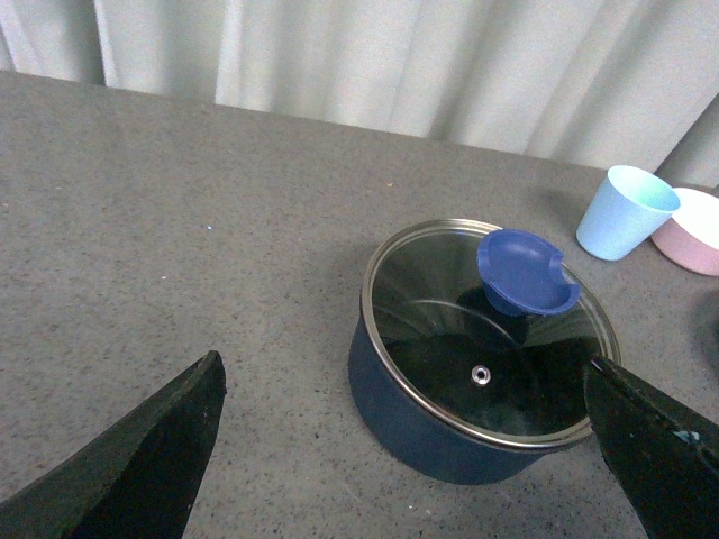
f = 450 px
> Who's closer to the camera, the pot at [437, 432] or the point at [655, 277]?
the pot at [437, 432]
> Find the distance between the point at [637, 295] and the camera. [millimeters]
463 mm
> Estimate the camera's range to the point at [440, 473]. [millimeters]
276 mm
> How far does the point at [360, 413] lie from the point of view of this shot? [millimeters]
311 mm
